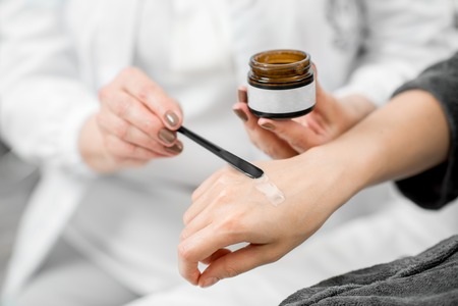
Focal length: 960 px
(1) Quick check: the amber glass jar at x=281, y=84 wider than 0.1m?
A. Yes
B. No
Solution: B. No
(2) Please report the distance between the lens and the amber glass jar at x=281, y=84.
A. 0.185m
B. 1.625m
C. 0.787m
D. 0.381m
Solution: C. 0.787m
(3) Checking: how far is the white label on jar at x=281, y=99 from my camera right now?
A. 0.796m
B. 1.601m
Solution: A. 0.796m
